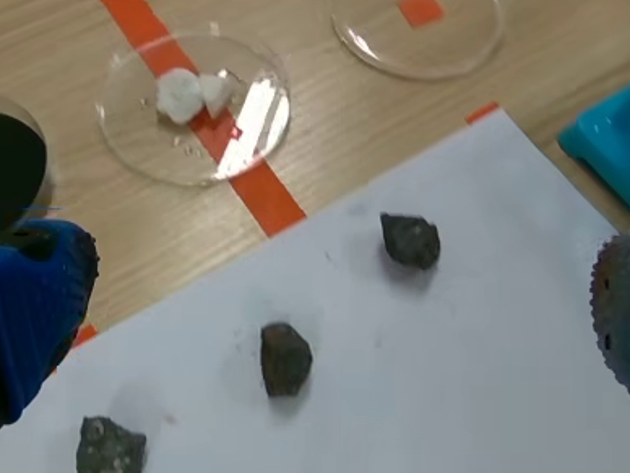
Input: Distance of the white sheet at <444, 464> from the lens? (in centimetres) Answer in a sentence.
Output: That's 24.1 cm.
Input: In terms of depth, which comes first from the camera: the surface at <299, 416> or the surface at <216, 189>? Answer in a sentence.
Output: The closer one is the surface at <299, 416>.
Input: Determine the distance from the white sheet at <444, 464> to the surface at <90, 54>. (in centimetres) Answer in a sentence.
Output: I get 25.1 cm.
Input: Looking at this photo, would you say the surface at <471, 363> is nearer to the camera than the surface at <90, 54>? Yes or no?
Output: Yes
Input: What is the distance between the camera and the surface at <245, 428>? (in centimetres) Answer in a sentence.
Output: That's 23.9 cm.
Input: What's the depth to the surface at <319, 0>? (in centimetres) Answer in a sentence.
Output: That's 34.5 cm.
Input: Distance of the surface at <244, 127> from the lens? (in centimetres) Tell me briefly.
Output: Roughly 30.3 cm.
